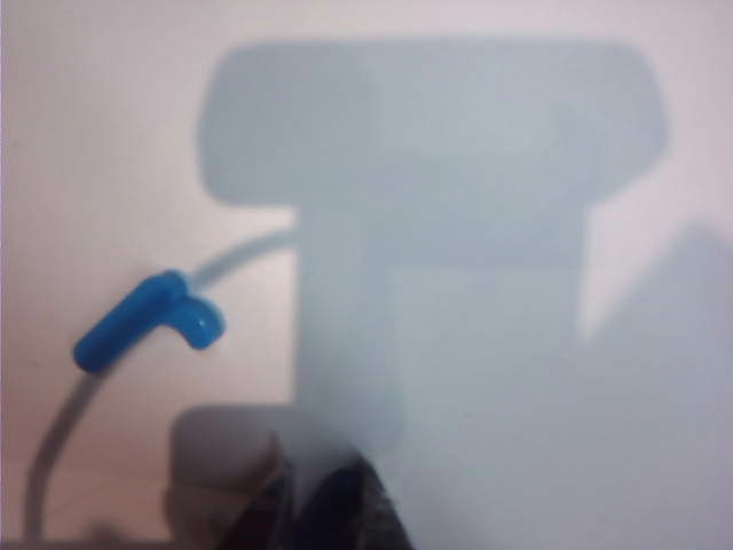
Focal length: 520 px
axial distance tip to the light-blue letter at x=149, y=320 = 1.2 centimeters.
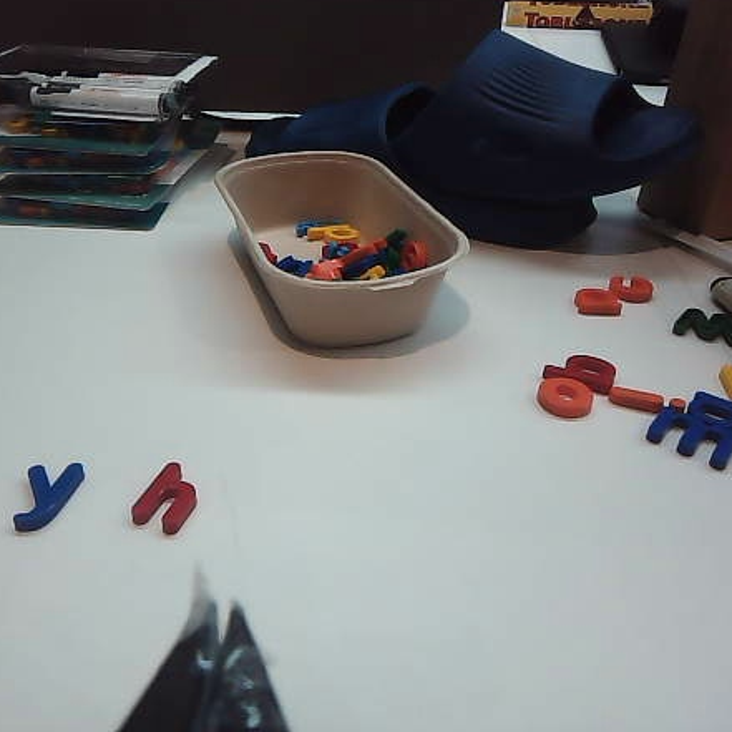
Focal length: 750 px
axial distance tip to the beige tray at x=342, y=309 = 26.3 centimeters.
